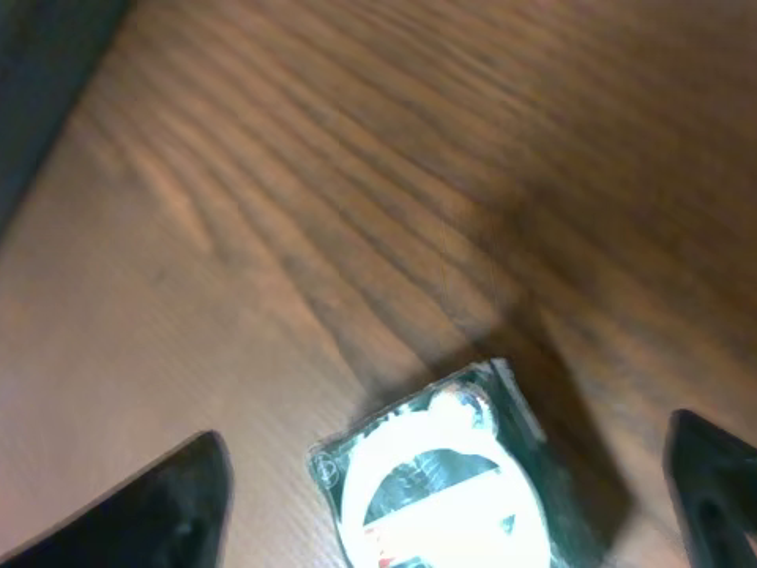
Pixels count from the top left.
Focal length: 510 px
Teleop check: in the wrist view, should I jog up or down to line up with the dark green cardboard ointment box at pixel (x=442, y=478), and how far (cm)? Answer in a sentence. Jog 3.0 centimetres down.
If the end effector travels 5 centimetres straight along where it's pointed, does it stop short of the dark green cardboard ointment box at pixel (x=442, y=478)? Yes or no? no
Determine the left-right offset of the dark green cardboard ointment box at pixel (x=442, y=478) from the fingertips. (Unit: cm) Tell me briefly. Maybe 0.2 centimetres to the right.
